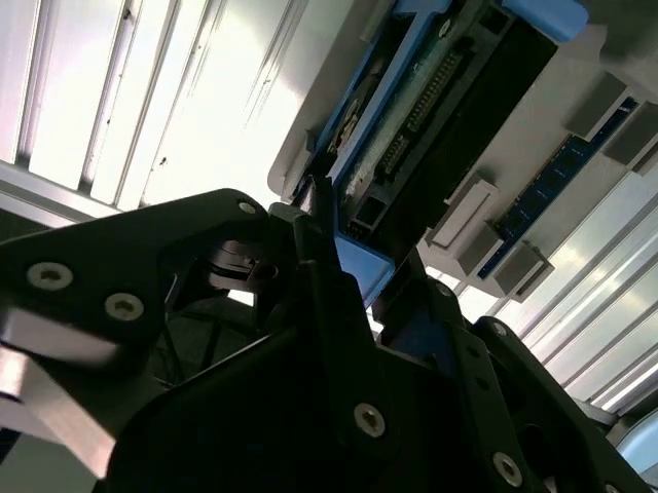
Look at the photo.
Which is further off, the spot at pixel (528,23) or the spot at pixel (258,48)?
the spot at pixel (258,48)
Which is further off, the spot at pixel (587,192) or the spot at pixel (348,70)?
the spot at pixel (587,192)
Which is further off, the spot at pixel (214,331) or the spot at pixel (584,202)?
the spot at pixel (214,331)
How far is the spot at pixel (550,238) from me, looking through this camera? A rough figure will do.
295 mm
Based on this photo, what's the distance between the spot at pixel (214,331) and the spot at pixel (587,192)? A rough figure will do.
1199 mm
